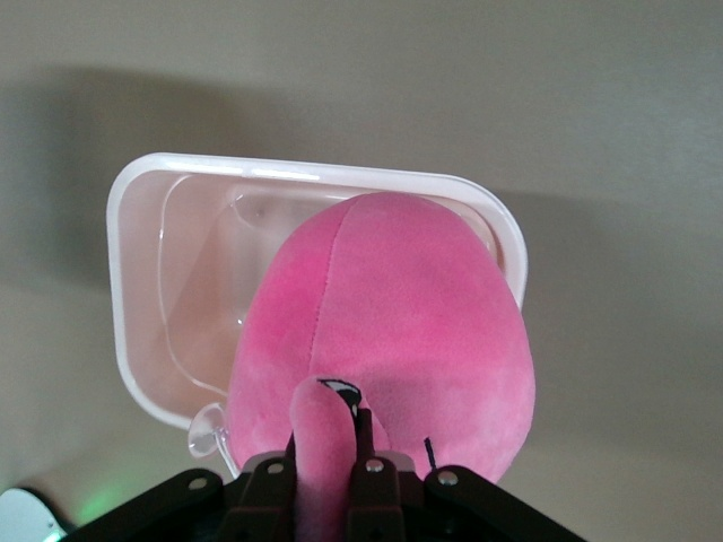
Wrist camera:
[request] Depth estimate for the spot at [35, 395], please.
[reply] 64.0 cm
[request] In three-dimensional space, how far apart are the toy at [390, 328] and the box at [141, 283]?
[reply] 29.7 cm
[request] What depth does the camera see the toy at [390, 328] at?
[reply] 17.6 cm
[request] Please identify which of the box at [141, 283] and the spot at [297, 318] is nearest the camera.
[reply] the spot at [297, 318]
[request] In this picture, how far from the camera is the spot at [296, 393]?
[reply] 13.9 cm
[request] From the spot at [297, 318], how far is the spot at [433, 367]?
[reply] 5.8 cm
